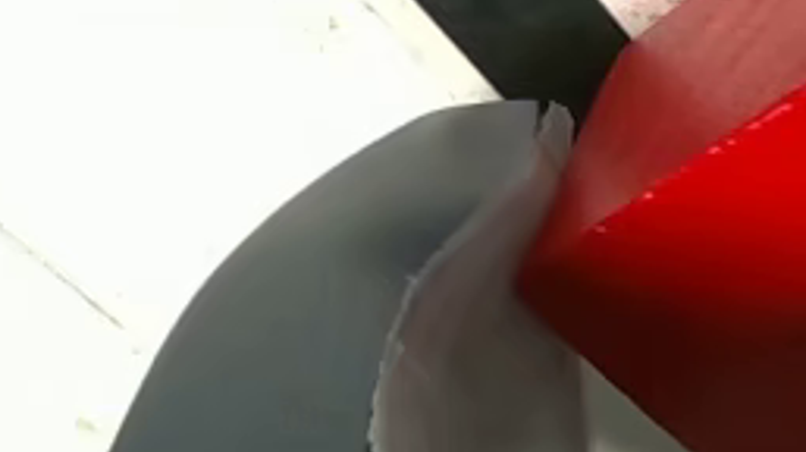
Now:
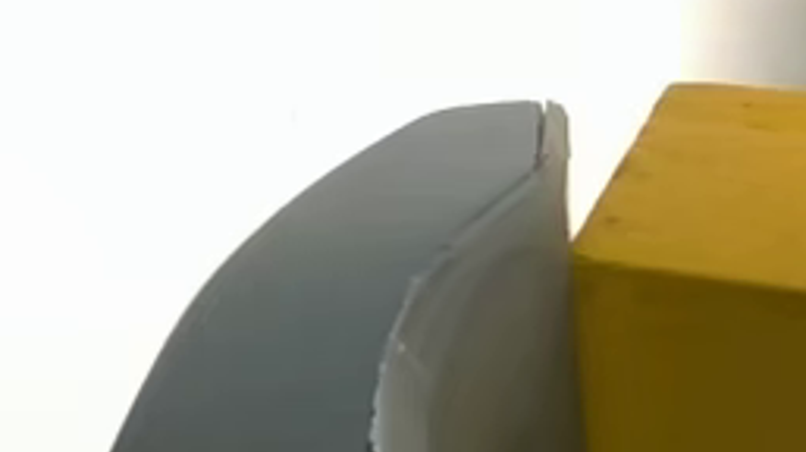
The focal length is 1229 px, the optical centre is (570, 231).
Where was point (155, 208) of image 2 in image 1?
out of view
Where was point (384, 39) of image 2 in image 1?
out of view
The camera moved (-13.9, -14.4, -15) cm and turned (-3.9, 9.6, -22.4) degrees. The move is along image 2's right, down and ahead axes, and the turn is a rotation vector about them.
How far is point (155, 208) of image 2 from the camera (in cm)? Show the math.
In image 1: out of view, so can't triangulate
Depth ≈ 30.2 cm
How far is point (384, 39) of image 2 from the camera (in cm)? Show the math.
In image 1: out of view, so can't triangulate
Depth ≈ 25.8 cm
